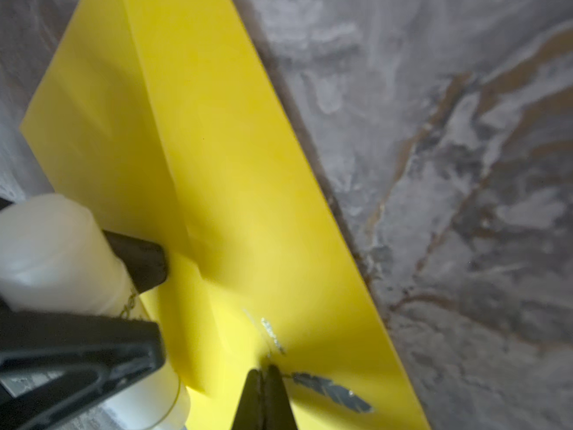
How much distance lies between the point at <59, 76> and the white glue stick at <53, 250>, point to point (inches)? 2.6 in
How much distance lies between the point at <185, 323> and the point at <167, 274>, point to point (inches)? 0.8 in
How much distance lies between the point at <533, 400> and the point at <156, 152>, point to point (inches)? 4.1 in
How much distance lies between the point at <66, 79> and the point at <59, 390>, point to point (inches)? 3.4 in
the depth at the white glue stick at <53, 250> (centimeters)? 5.7 cm
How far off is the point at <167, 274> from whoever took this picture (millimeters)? 98 mm
